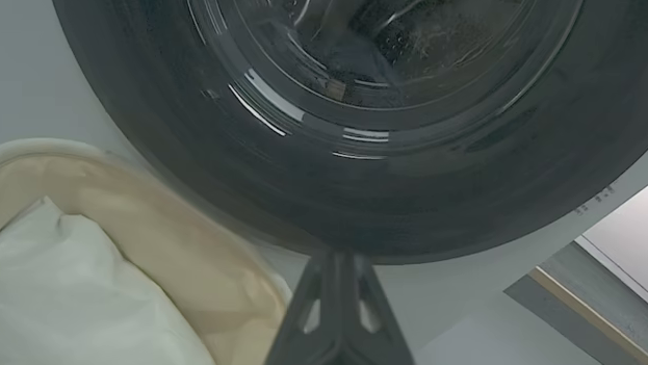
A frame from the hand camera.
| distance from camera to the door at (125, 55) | 42.0 centimeters |
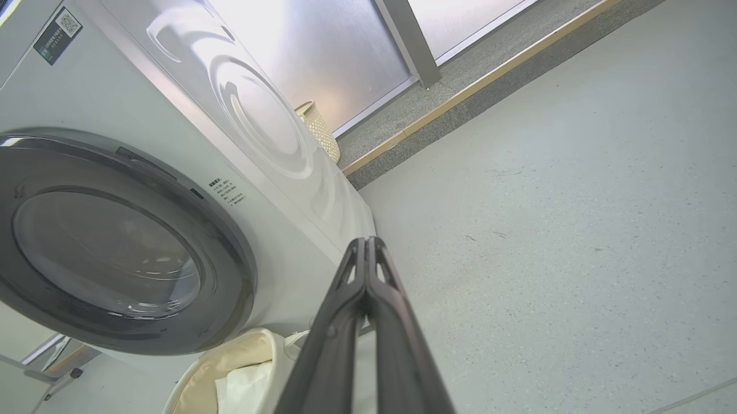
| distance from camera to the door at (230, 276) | 47.7 centimeters |
